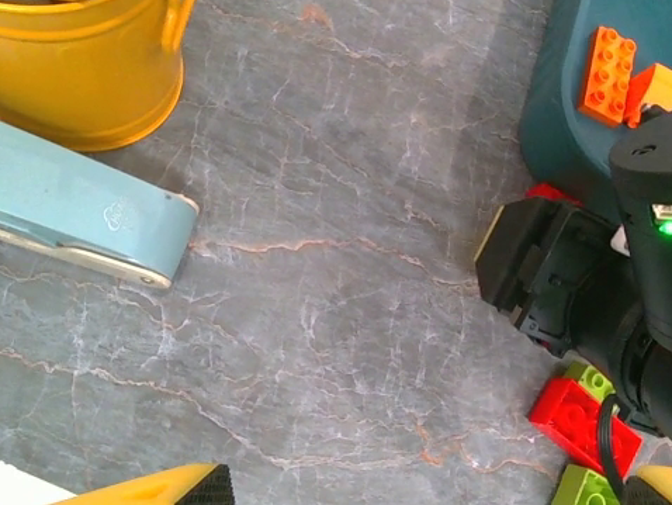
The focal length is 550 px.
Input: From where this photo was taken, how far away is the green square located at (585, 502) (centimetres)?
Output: Roughly 31.4 centimetres.
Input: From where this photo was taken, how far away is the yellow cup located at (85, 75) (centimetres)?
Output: Roughly 19.8 centimetres.
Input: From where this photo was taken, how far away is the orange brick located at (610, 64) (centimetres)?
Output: Roughly 37.7 centimetres.
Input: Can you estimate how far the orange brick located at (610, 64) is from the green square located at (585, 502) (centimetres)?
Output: 28.5 centimetres or so.
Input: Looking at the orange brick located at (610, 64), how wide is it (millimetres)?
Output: 31 millimetres wide.
